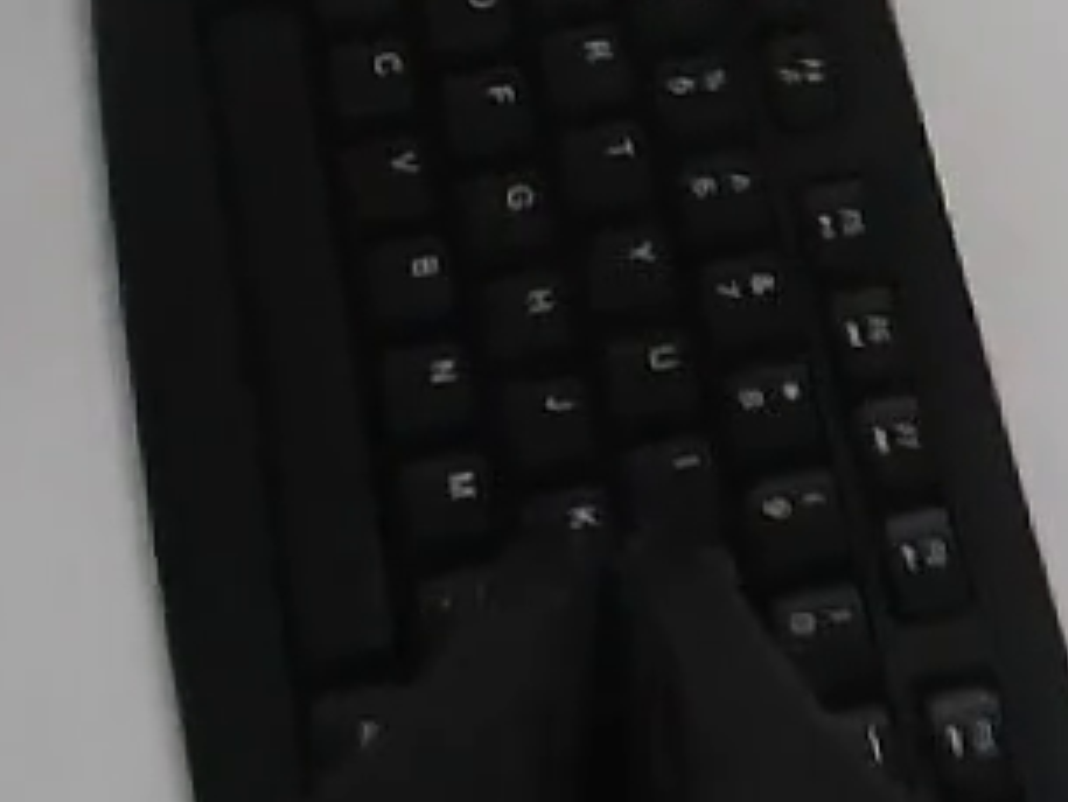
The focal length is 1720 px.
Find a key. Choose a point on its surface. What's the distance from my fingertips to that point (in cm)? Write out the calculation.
Where the fingertips would meet: at (606, 745), depth ≈ 12.0 cm
Key: at (922, 551), depth ≈ 28.1 cm
Ahead = object depth - fingertip depth = 28.1 - 12.0 = 16.1 cm
Right of the fingertips ≈ 5.4 cm
Down from the fingertips ≈ 1.4 cm
Total distance = √(ahead² + right² + down²) = √(16.1² + 5.4² + 1.4²) = 17.0 cm
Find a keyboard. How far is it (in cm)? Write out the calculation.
Position in the image: (526, 194)
Edge pixels: (135, 385), (949, 239)
Size in pixels = √((949 - 135)² + (385 - 239)²) = 827 px
Actual size ≈ 14.4 cm
Depth = focal length × actual size / size in pixels = 1720 × 14.4 / 827 = 29.9 cm
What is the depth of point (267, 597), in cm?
28.4
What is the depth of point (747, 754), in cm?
8.4
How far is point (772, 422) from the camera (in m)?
0.288
